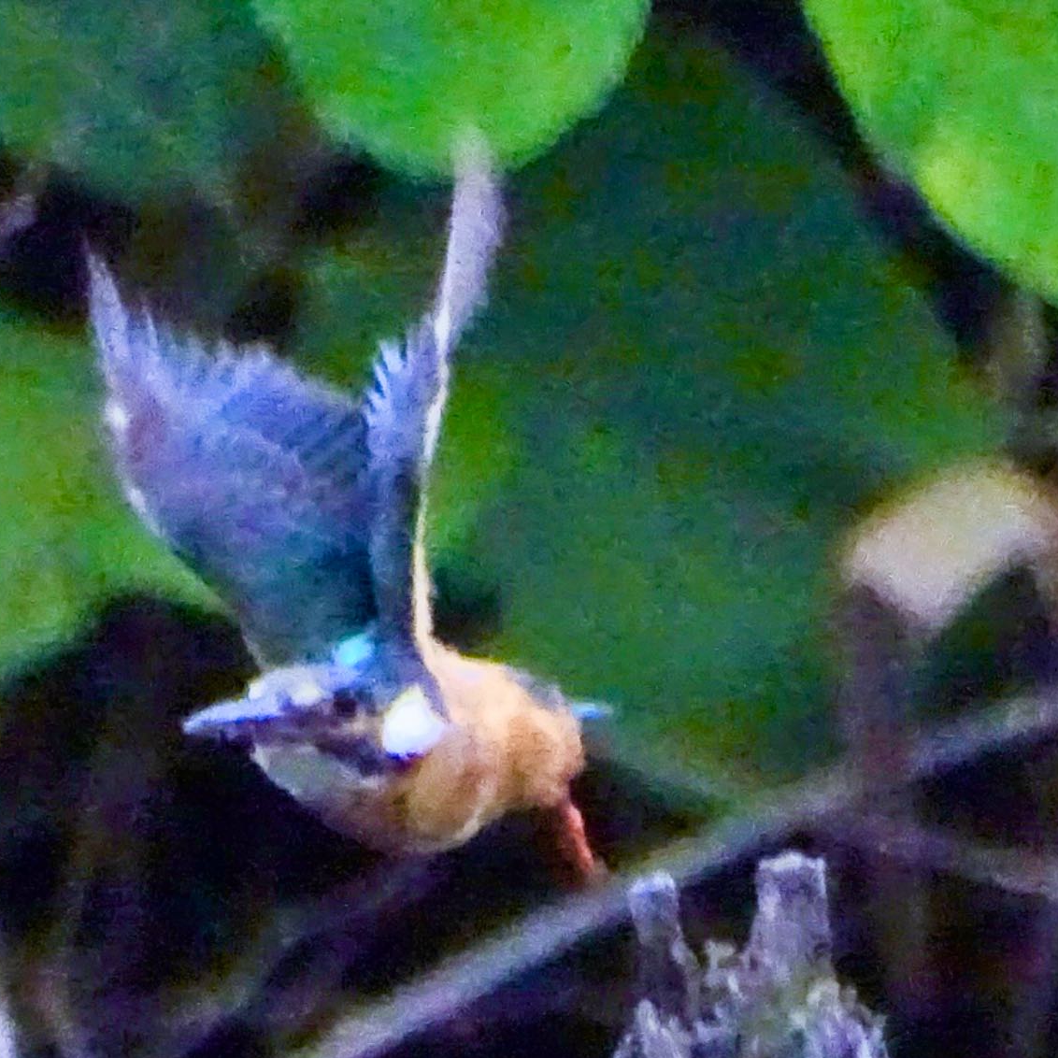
> The green leaf near (672, 408) — how wide is it in reality (centimetres)? Digits only.
13.6
> I'm trying to figure out if the green leaf near (672, 408) or the kingfisher is closer to the camera. Which?
kingfisher
> what's the real distance the kingfisher near (341, 565) to the green leaf near (672, 408)
(Unit: centimetres) Digits only.
12.8
